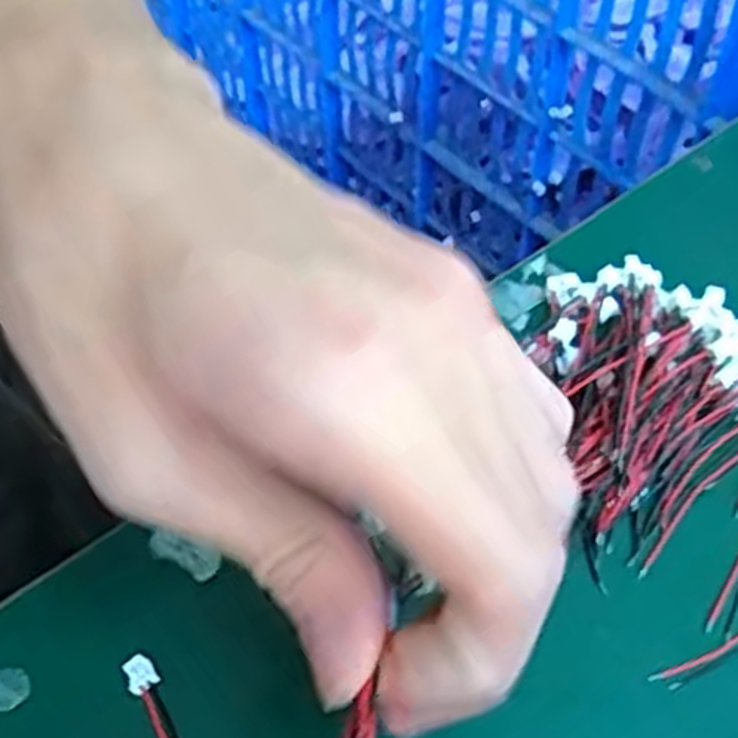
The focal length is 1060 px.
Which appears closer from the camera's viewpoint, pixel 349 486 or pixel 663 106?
pixel 349 486

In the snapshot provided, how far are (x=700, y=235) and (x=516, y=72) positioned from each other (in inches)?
11.72

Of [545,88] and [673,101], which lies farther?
[545,88]

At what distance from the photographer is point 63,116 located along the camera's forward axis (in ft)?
0.67

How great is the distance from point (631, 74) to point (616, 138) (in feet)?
0.14

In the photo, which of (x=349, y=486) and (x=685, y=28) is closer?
(x=349, y=486)

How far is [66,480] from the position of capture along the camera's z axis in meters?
0.33

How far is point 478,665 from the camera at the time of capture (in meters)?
0.17

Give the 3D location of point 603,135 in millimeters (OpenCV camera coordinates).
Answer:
(129, -124, 595)

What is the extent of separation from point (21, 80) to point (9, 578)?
163 mm

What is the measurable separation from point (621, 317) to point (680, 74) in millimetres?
269

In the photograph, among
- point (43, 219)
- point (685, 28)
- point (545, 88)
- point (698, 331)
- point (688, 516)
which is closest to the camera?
point (43, 219)

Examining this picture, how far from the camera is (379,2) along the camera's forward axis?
2.254 ft

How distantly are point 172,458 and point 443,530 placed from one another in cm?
5.1

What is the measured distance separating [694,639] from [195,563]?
0.12m

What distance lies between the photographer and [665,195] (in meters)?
0.37

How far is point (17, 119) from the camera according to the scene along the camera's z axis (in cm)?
20.8

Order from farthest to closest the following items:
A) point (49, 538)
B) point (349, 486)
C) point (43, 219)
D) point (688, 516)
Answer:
1. point (49, 538)
2. point (688, 516)
3. point (43, 219)
4. point (349, 486)

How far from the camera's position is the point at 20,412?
338 millimetres

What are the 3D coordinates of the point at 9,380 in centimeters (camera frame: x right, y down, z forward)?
(-11.2, 0.5, 34.2)

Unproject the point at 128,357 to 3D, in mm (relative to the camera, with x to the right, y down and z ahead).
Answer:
(-41, -1, 186)

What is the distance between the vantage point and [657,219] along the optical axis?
37.2 centimetres

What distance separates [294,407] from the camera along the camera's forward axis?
165 millimetres
